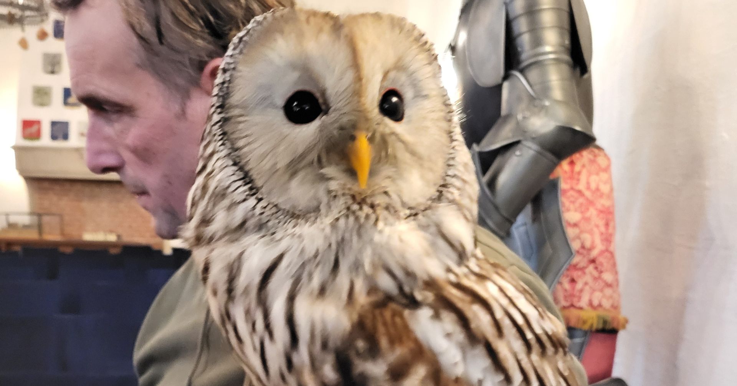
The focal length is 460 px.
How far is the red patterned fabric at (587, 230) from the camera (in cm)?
82.5
